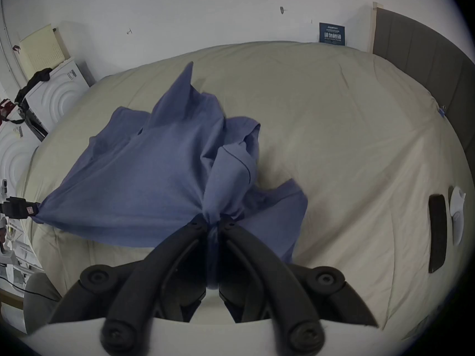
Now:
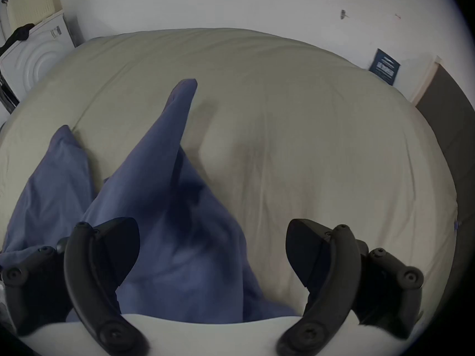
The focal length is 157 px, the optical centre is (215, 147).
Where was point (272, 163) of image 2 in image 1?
[231, 88]
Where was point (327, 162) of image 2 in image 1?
[261, 82]
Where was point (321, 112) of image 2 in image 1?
[259, 68]
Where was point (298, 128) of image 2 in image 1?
[245, 76]
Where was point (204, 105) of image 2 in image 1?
[198, 81]
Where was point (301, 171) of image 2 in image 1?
[246, 87]
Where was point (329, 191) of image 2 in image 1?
[263, 90]
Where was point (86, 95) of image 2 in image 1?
[126, 98]
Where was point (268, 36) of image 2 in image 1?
[232, 45]
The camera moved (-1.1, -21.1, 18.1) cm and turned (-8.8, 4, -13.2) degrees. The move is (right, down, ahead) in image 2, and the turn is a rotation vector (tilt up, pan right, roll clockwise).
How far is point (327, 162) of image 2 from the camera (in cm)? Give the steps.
Match in image 1: (261, 82)
Lens distortion: too large to triangulate
Depth by eye: about 16.9 cm
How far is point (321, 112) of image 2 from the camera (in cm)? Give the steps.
Match in image 1: (259, 68)
Lens distortion: too large to triangulate
Depth by eye: about 22.2 cm
